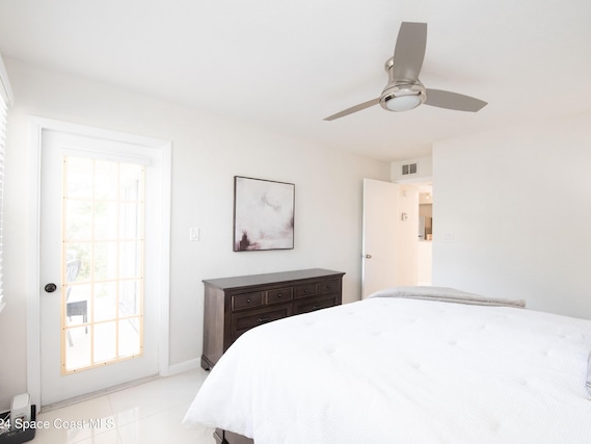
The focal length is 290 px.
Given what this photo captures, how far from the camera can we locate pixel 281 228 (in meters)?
3.30

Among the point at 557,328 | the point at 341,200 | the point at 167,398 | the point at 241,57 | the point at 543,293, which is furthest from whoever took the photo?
the point at 341,200

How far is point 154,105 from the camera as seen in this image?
252 centimetres

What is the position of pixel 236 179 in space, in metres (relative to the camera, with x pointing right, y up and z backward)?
(-0.59, 0.43, -2.95)

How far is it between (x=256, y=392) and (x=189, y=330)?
1.72 metres

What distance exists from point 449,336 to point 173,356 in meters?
2.28

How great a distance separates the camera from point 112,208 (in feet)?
7.85

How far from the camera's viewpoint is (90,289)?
91.3 inches

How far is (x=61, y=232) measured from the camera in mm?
2187

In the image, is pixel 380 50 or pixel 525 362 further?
pixel 380 50

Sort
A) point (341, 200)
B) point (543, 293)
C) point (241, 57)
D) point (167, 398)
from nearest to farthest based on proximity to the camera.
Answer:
point (241, 57)
point (167, 398)
point (543, 293)
point (341, 200)

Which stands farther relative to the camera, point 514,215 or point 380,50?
point 514,215

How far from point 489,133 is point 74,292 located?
4.17 meters

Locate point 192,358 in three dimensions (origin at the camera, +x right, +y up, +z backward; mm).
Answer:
(-941, -1252, -2713)

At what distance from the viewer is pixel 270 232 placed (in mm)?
3213

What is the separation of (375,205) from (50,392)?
3.81 meters

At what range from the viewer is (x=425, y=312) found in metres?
1.76

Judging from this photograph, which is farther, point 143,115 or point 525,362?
point 143,115

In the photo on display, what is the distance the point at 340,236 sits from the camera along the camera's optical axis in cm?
393

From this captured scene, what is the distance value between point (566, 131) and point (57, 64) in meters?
4.21

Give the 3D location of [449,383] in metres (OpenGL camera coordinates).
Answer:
(0.52, -0.54, -0.96)

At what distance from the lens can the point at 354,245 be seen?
161 inches

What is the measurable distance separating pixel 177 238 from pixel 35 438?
59.4 inches
